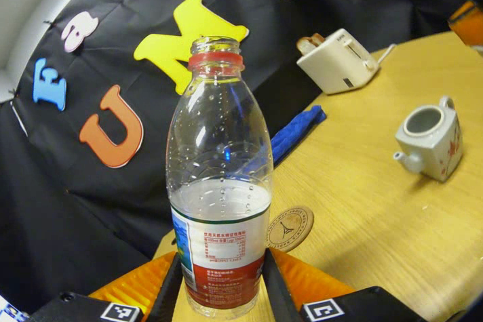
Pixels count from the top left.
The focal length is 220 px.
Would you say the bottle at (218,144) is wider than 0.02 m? Yes
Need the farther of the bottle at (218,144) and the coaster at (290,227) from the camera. coaster
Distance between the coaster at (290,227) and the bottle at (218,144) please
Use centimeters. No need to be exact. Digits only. 25
